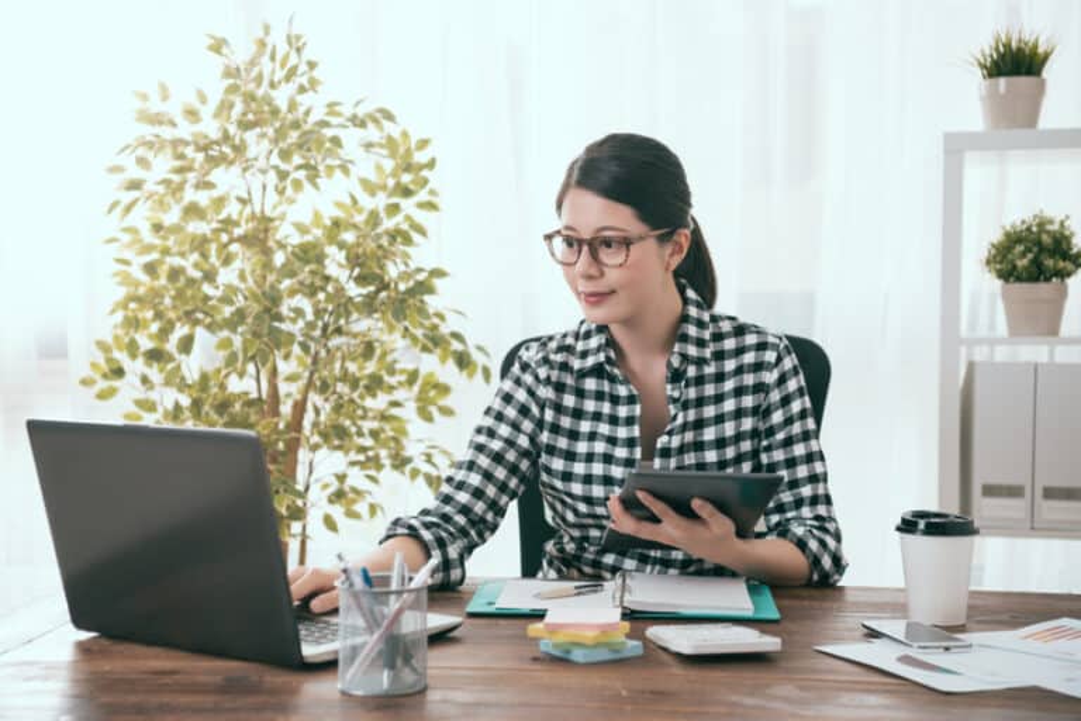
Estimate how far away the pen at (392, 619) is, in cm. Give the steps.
Edges: (404, 564), (347, 685)
Actual size across the view ≈ 12.1 cm
Apparent size = sqrt((404 - 347)^2 + (685 - 564)^2) = 134 px
Focal length ≈ 1170 px
Distance = focal length * actual size / apparent size = 1170 * 12.1 / 134 = 105.6 cm
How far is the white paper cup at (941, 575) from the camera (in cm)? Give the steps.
Edges: (936, 511), (936, 626)
Actual size across the view ≈ 13.1 cm
Apparent size = 626 - 511 = 115 px
Distance = focal length * actual size / apparent size = 1170 * 13.1 / 115 = 133.3 cm
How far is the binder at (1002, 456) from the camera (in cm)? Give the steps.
Edges: (999, 361), (994, 529)
Actual size across the view ≈ 34.1 cm
Apparent size = sqrt((999 - 994)^2 + (529 - 361)^2) = 168 px
Distance = focal length * actual size / apparent size = 1170 * 34.1 / 168 = 237.5 cm
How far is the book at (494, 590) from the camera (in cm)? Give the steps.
Edges: (471, 597), (776, 603)
Actual size across the view ≈ 36.7 cm
Apparent size = sqrt((776 - 471)^2 + (603 - 597)^2) = 305 px
Distance = focal length * actual size / apparent size = 1170 * 36.7 / 305 = 140.8 cm
